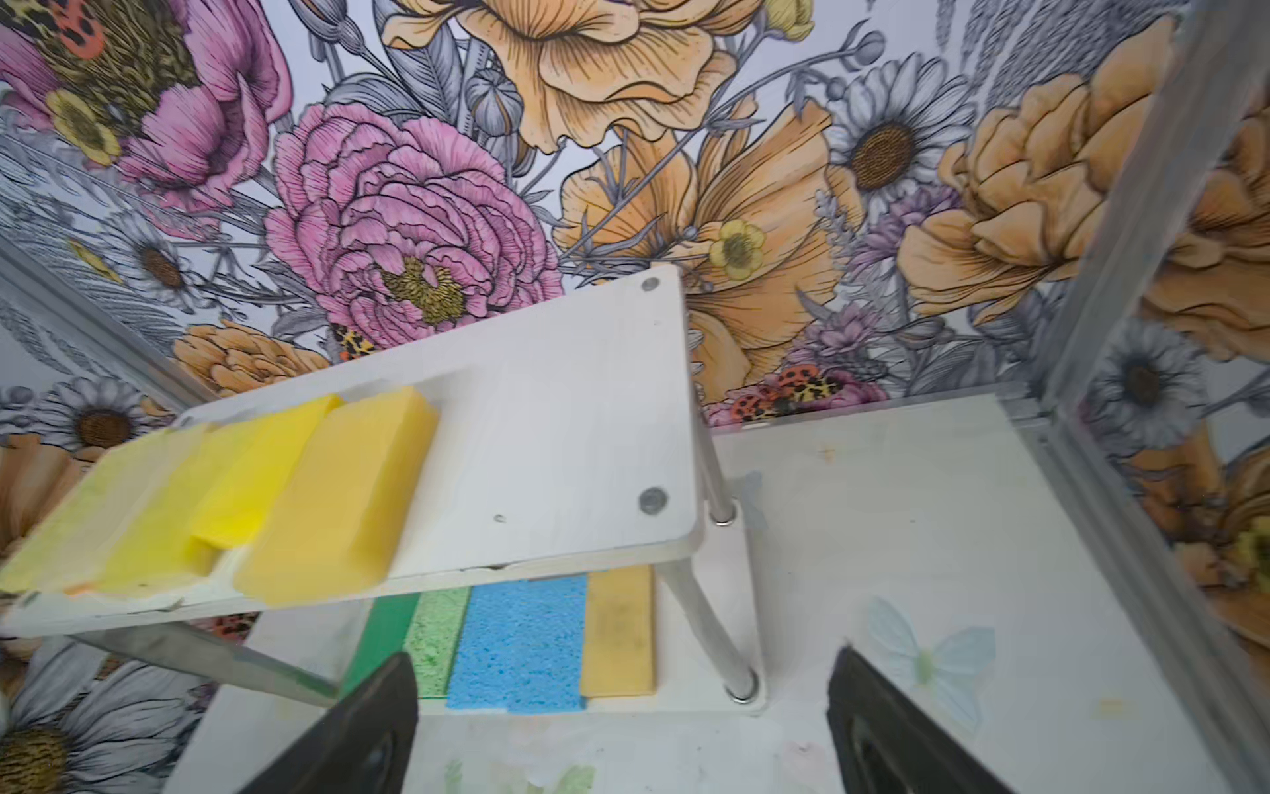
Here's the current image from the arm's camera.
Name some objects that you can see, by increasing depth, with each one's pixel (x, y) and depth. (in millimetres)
yellow sponge: [334, 530]; 214 mm
yellow sponge: [159, 552]; 261 mm
yellow sponge: [258, 457]; 284 mm
yellow sponge: [618, 660]; 416 mm
blue sponge: [520, 650]; 461 mm
green sponge: [383, 634]; 523 mm

